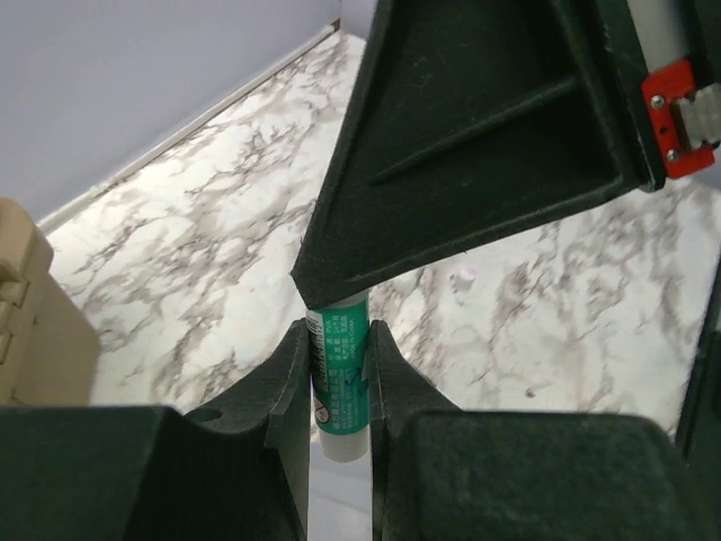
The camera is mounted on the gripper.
**Question:** Does the spot at (545, 23) appear closer to the camera than the spot at (252, 284) in this picture?
**Answer:** yes

**Question:** What is the depth value of the spot at (334, 285), in inches?
**Answer:** 4.7

**Question:** I need to know which is nearer the camera, the spot at (205, 104) or the spot at (527, 197).
**Answer:** spot at (527, 197)

**Question:** Between the spot at (545, 23) and the spot at (527, 197), how far is it, in inches?
**Answer:** 1.4

